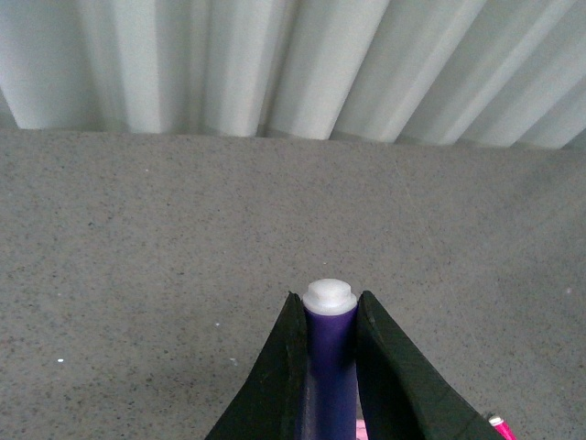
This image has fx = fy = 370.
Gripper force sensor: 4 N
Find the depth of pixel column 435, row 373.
0.068m
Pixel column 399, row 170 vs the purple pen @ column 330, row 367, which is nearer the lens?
The purple pen @ column 330, row 367
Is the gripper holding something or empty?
Holding something
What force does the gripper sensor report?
4 N
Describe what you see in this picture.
Black gripper fingers hold a purple, pen-like object with a white end above a dark speckled surface, with pink items partly visible below and pale vertical folds or panels behind.
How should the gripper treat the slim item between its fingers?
Grip it gently but firmly
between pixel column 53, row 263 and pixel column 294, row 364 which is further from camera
Pixel column 53, row 263
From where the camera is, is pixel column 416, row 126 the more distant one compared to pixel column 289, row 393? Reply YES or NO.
YES
